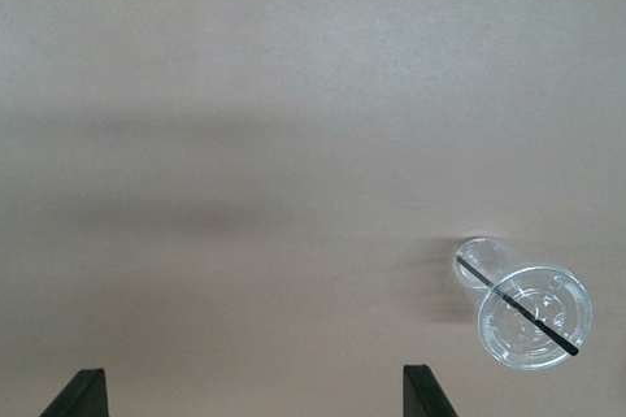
width across the plastic cup: 0.089 meters
